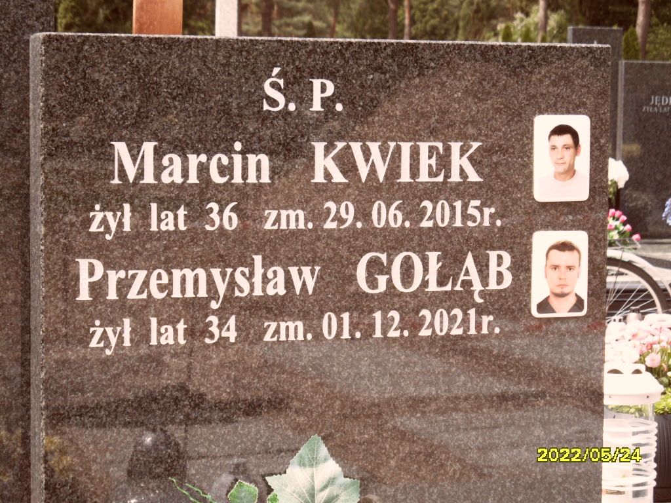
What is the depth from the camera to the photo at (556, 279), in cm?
271.0
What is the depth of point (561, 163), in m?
2.69
